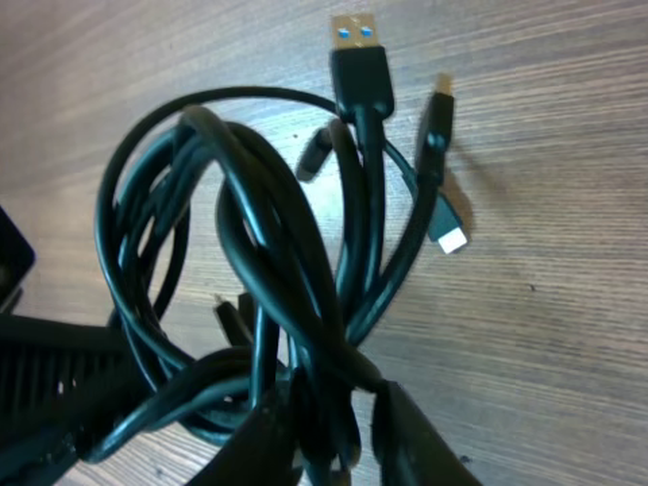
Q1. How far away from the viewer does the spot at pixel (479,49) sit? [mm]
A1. Approx. 241 mm

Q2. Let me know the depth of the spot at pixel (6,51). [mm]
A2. Approx. 575 mm

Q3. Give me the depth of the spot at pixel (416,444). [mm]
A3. Approx. 65 mm

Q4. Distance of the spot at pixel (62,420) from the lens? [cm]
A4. Approx. 14.2 cm

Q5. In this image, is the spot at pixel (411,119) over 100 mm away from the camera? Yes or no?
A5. Yes

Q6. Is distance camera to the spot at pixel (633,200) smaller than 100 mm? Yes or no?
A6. No

